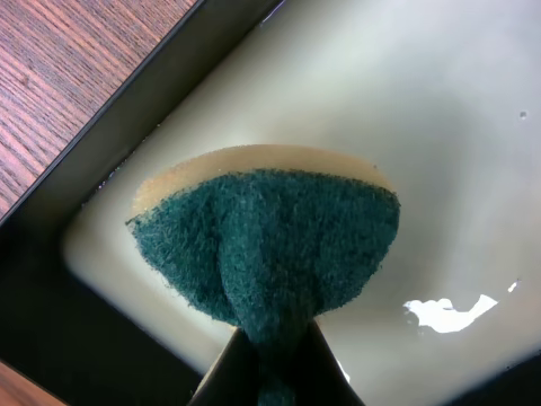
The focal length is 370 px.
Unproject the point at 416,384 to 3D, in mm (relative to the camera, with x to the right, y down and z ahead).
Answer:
(66, 81, 161)

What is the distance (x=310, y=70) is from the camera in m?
0.117

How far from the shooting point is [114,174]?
132mm

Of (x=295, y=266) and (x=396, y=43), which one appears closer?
(x=295, y=266)

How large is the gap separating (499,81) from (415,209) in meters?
0.050

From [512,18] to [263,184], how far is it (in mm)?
98

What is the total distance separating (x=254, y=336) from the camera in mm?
79

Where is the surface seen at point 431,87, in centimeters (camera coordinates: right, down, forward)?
(5.2, -3.8, 11.7)

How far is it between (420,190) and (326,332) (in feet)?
0.232

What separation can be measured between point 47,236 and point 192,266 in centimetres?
8.5

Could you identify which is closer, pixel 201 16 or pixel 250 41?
pixel 201 16

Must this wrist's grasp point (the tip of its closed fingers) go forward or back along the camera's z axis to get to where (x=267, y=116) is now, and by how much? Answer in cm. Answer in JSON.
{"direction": "forward", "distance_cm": 2.8}

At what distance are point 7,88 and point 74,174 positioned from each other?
0.050 metres

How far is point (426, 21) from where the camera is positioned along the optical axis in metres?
0.110

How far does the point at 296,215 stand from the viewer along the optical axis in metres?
0.077

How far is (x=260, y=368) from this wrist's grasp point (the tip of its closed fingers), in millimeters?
16

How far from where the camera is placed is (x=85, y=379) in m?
0.131

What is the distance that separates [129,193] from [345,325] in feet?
0.331

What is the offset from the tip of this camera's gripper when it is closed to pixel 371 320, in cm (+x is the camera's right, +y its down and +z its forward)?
(4.0, 1.5, 5.6)

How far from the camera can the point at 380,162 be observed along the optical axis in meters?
0.127

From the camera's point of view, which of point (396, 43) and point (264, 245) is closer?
point (264, 245)

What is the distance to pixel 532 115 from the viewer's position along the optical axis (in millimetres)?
119

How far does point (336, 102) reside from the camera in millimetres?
120

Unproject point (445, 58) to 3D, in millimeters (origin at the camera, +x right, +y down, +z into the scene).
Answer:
(56, -46, 114)

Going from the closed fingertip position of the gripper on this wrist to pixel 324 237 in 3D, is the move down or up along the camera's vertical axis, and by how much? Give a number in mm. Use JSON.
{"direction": "up", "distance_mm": 27}
